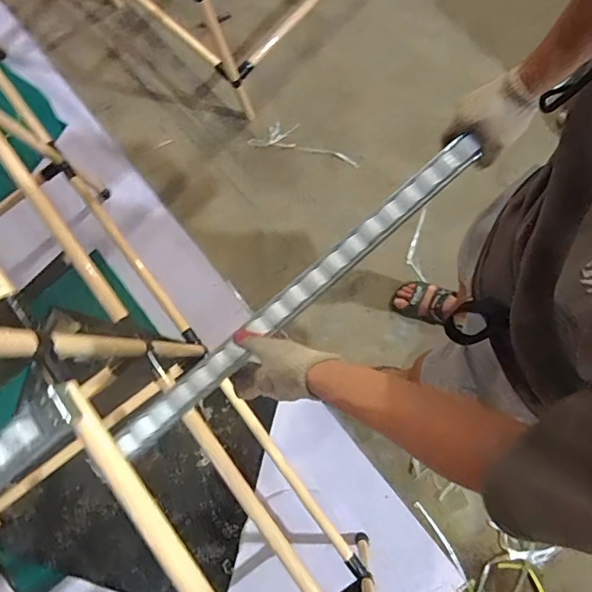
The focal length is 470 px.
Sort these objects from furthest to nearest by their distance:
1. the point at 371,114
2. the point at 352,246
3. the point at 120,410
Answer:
the point at 371,114 → the point at 120,410 → the point at 352,246

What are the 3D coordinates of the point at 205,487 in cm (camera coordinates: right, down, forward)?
(-26.9, 57.1, 141.2)

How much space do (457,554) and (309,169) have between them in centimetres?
124.5

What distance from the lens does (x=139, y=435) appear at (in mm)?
676

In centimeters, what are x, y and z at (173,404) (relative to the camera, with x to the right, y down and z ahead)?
(-17.2, 15.3, 66.8)

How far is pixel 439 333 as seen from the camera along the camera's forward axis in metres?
1.431

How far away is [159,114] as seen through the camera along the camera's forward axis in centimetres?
161.6

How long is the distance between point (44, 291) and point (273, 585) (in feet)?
3.702

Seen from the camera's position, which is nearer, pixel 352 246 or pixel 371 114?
pixel 352 246

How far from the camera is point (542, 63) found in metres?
0.582

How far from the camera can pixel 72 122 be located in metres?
1.615

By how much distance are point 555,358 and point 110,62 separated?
1.732 metres

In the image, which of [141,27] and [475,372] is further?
[141,27]

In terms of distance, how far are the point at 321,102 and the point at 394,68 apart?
0.266m

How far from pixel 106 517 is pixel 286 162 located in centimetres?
123.1

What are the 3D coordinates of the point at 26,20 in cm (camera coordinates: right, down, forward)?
(-101.4, -103.4, 178.3)

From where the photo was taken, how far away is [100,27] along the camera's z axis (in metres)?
1.691

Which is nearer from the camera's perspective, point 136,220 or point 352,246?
point 352,246

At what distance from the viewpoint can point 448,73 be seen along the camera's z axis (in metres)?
1.538

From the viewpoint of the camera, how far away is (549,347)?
0.452 m

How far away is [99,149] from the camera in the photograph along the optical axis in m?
1.558

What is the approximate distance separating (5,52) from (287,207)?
1.141 metres

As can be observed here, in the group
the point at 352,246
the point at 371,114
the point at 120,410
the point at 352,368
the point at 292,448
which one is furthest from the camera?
the point at 371,114
